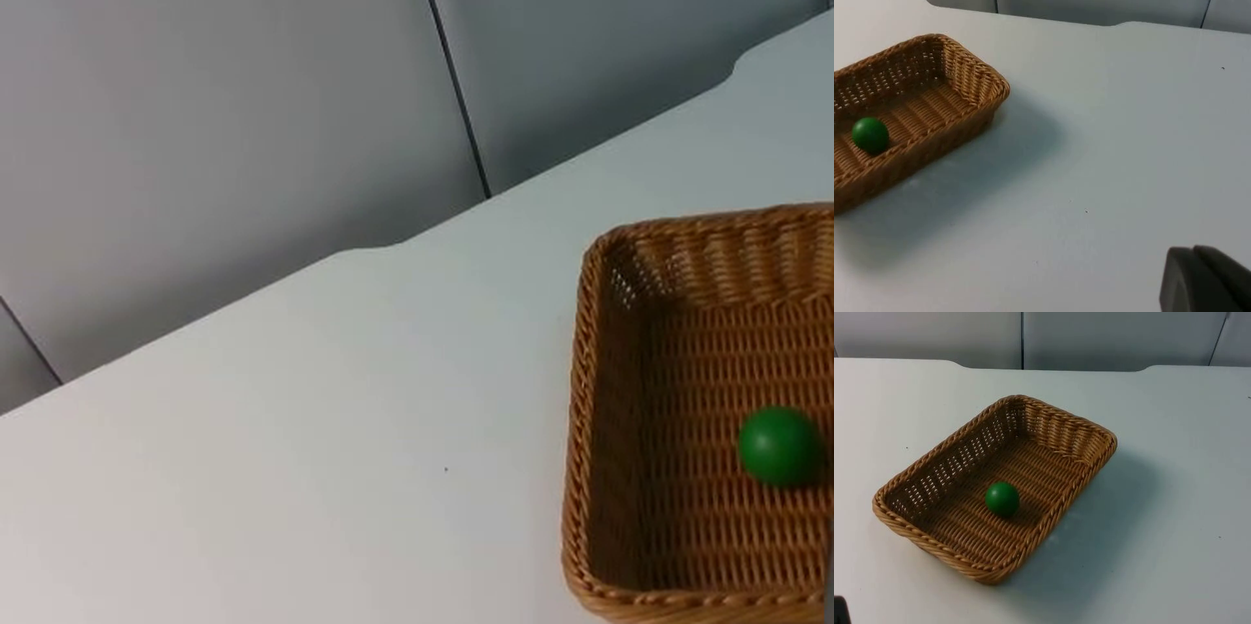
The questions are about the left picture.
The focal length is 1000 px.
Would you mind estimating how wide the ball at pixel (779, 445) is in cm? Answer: 4.3 cm
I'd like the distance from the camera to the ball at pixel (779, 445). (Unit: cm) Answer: 53.3 cm
